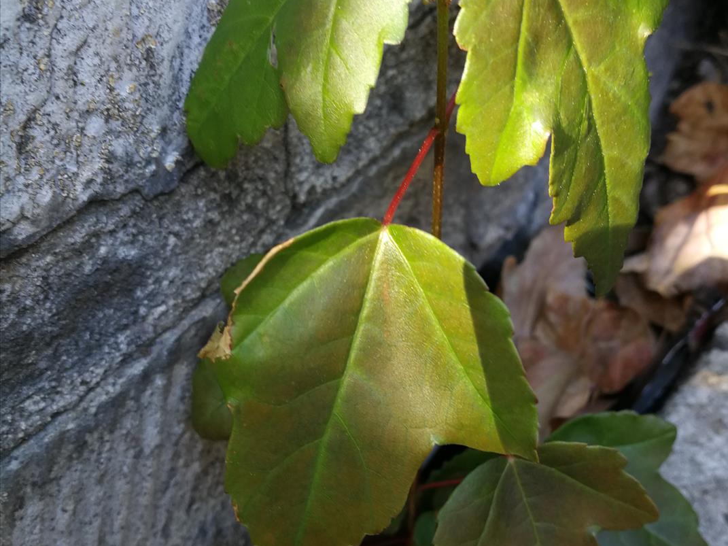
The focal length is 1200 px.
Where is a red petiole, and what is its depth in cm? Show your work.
Location: (416, 165)
Edge pixels: (383, 226), (455, 91)
Span in the image = √((455 − 383)² + (226 − 91)²) = 153 px
Real span ≈ 2.9 cm
Depth = focal length × real span / span in the image = 1200 × 2.9 / 153 = 22.7 cm
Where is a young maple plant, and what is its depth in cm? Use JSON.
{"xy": [414, 339], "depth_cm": 21.9}
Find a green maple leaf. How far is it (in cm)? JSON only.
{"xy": [565, 73], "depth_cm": 21.3}
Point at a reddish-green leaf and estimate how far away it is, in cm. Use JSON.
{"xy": [359, 385], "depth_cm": 21.9}
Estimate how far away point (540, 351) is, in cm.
33.8
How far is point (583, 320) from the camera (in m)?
0.343
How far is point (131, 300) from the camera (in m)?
0.232
